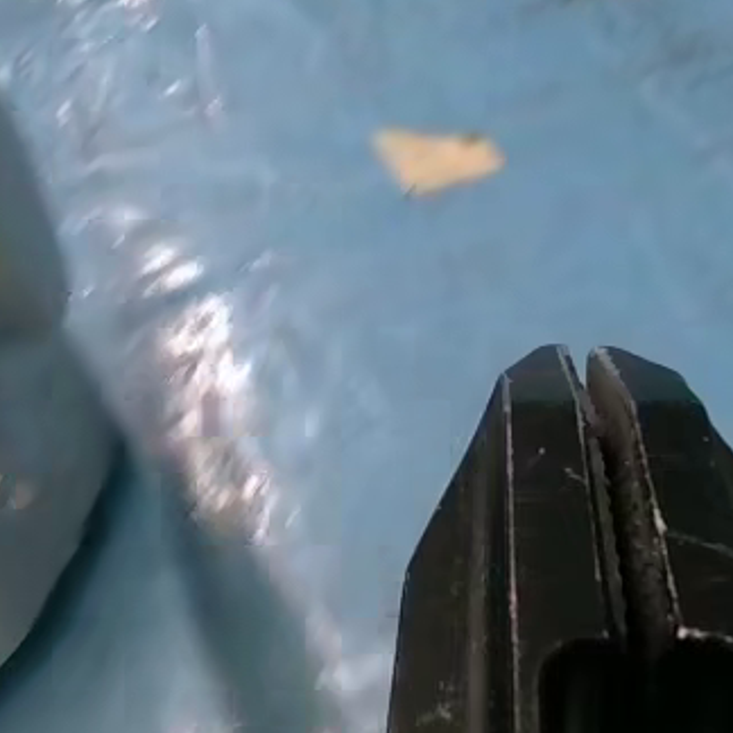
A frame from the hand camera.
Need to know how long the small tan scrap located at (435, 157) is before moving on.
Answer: 3.0 cm
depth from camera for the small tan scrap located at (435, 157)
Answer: 21.9 cm
